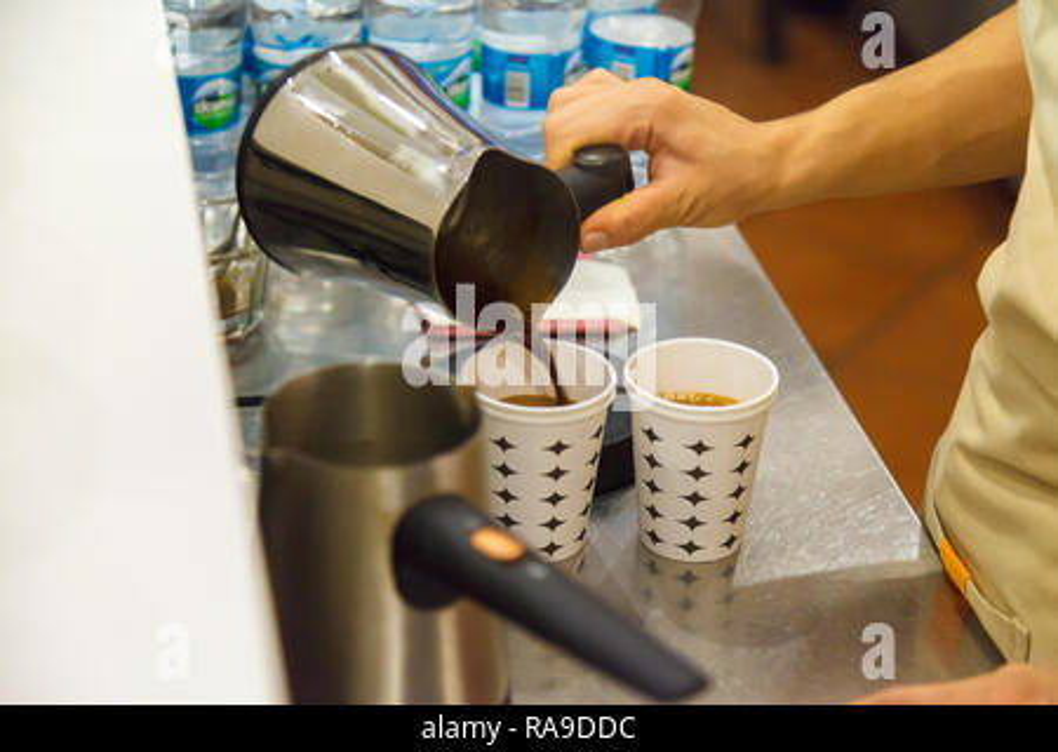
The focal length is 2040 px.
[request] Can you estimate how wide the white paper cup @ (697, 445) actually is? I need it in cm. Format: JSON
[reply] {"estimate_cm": 6.2}
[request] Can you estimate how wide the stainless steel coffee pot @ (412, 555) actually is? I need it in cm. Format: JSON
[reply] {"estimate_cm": 11.7}
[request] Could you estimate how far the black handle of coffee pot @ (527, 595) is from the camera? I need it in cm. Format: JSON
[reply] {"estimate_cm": 68.1}
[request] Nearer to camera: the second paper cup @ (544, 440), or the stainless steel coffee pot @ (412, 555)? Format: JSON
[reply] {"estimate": "stainless steel coffee pot"}
